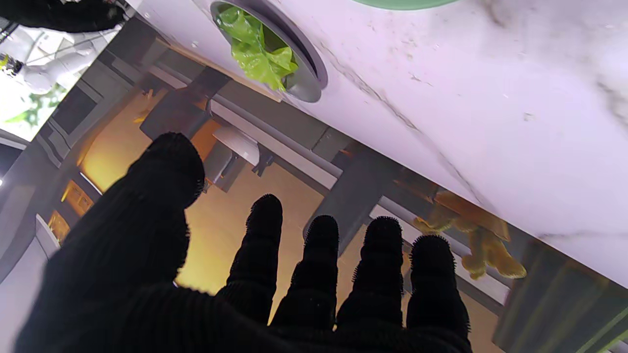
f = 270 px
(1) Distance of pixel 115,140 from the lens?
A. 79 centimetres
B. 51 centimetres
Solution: A
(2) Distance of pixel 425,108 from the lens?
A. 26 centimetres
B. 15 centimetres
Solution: A
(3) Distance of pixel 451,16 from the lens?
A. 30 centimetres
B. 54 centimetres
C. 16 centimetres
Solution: C
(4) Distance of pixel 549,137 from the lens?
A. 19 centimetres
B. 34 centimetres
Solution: A
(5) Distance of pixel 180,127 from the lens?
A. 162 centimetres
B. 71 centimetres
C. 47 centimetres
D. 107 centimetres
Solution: B
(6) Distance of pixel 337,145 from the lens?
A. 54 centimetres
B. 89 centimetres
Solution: A
